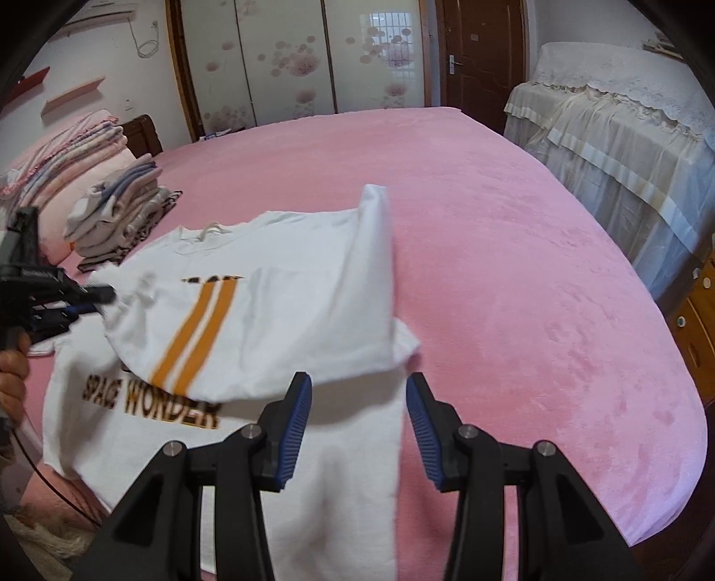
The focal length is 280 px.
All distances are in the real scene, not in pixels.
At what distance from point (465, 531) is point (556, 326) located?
22.2 centimetres

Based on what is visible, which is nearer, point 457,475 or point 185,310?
point 457,475

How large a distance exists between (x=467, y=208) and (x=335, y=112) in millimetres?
2005

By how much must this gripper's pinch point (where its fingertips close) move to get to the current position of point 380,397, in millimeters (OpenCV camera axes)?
(14, 25, 52)

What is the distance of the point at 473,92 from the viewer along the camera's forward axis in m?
1.863

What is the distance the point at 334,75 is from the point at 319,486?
2.310 m

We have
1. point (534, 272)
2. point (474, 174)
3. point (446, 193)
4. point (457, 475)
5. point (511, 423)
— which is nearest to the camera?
point (457, 475)

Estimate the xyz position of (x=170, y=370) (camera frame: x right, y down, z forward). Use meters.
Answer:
(-0.167, 0.055, 0.198)

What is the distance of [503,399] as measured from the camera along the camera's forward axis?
0.170 meters

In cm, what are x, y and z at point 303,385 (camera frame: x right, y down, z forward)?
(-2.2, 3.1, 10.6)

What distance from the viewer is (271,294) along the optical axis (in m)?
0.257

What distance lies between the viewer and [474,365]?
0.193m

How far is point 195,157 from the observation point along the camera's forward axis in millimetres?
1016

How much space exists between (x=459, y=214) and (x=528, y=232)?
97 mm

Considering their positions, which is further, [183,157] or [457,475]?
[183,157]

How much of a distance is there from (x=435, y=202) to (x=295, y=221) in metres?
0.196

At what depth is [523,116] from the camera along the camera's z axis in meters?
1.114

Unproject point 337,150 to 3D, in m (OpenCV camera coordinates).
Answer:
(-0.052, -0.396, 0.602)

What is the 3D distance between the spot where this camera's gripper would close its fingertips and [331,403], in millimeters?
62

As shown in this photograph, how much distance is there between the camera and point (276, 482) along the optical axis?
0.061 m

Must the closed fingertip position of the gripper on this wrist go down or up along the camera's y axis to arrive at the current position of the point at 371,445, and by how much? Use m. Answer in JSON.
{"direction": "down", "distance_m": 0.051}

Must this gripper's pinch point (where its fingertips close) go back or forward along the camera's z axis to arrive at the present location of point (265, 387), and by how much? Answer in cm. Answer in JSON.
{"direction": "forward", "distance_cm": 2.9}

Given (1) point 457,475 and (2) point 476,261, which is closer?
(1) point 457,475

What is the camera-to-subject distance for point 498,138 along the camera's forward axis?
627 mm

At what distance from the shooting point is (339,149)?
607 mm

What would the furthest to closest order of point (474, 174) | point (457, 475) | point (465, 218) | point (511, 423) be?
point (474, 174)
point (465, 218)
point (511, 423)
point (457, 475)
